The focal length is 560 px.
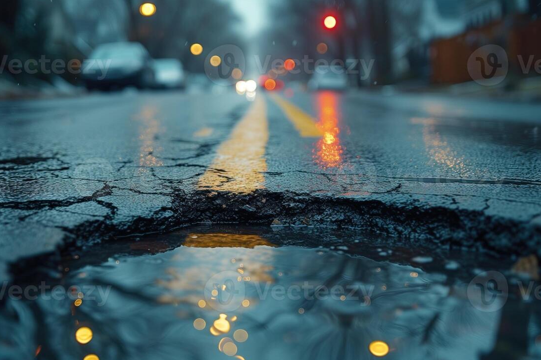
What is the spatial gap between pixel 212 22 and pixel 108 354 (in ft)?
206

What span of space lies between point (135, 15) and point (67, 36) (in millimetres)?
19766

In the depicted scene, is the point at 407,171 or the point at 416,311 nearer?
the point at 416,311

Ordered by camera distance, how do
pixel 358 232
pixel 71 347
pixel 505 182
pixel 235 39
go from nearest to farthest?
pixel 71 347, pixel 358 232, pixel 505 182, pixel 235 39

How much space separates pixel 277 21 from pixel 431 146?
64.2 m

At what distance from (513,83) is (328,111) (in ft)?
23.8

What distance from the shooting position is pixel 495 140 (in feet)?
14.9

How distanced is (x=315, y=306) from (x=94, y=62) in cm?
1667

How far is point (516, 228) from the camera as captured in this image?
200 cm

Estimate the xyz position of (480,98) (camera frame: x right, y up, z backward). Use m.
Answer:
(5.14, 1.99, -13.84)

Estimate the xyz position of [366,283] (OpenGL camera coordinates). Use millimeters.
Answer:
(289, -313, -1682)

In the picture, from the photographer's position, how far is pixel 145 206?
2.37 metres

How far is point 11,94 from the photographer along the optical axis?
39.6 feet

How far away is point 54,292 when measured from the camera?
159cm

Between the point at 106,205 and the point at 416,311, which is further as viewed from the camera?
the point at 106,205

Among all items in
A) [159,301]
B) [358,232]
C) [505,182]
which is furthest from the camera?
[505,182]

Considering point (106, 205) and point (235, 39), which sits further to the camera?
point (235, 39)

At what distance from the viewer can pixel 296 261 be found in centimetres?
187

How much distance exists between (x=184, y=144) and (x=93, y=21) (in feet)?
228

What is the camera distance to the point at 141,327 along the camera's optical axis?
139 cm

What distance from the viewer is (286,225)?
7.83ft

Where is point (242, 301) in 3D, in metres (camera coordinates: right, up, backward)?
(-0.08, -0.34, -1.54)

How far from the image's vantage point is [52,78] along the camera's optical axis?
19066 millimetres
